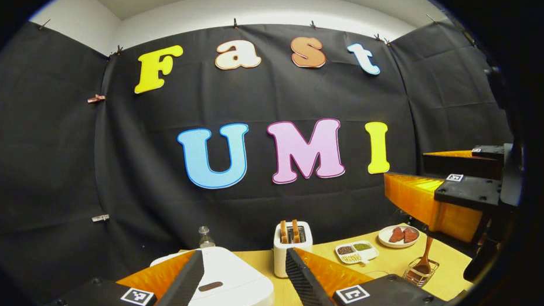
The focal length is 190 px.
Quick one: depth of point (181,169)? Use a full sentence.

In camera coordinates, point (181,169) has a depth of 78.9 cm.

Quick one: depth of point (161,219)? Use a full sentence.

In camera coordinates, point (161,219) has a depth of 74.0 cm.

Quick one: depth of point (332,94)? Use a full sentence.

In camera coordinates, point (332,94) has a depth of 87.4 cm.

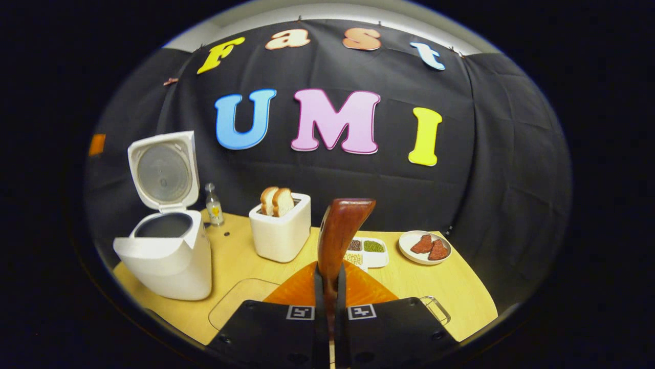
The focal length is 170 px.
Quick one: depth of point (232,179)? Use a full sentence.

In camera coordinates, point (232,179) has a depth of 68.7 cm.

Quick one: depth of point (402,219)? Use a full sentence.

In camera coordinates, point (402,219) has a depth of 72.8 cm.

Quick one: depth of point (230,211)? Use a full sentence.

In camera coordinates, point (230,211) has a depth of 73.6 cm.

